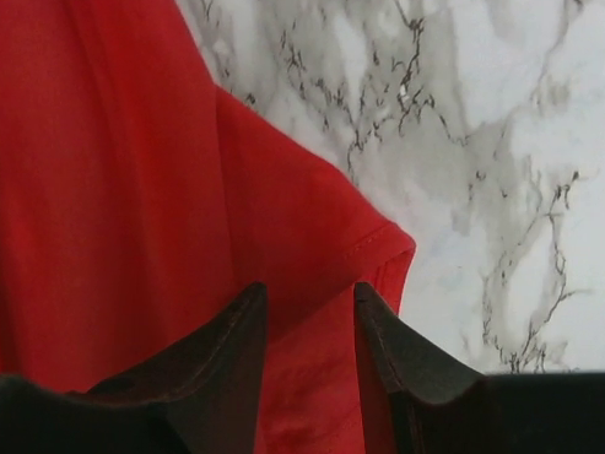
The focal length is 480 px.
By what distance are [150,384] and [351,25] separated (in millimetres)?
119

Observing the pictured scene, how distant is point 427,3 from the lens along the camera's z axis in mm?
153

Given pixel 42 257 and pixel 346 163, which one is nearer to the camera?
pixel 42 257

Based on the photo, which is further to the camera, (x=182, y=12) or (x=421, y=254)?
(x=421, y=254)

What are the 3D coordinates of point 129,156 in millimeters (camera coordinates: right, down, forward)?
(-46, -19, 131)

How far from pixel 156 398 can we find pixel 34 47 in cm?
9.3

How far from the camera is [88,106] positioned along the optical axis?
12.6cm

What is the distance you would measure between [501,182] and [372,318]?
97mm

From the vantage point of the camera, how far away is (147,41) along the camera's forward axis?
0.123 m

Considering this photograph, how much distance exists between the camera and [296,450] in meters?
0.172

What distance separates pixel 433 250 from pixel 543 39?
8.6 cm

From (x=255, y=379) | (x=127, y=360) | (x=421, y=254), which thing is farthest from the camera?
(x=421, y=254)

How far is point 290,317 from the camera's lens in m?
0.160

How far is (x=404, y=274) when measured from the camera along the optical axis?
16.8cm

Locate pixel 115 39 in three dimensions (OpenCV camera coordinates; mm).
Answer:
(-47, -47, 123)

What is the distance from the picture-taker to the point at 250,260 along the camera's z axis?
0.153m

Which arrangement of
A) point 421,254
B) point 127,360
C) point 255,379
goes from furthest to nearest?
point 421,254 → point 127,360 → point 255,379

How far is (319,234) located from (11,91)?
0.292 feet

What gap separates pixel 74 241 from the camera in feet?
0.430

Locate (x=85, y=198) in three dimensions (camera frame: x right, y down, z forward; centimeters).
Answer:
(-5.7, -0.8, 13.0)

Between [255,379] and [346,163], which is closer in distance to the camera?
[255,379]

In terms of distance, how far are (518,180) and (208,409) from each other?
15.0 cm

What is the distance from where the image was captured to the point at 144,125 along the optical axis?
12.9 centimetres
